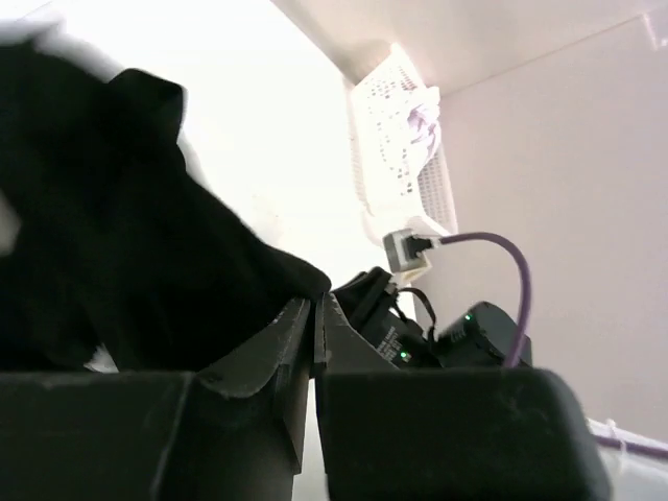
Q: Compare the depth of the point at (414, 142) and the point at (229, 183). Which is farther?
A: The point at (414, 142)
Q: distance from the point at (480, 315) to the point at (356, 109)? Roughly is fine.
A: 55 cm
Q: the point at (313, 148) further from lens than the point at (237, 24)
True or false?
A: True
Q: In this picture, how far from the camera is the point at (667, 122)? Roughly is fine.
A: 69 cm
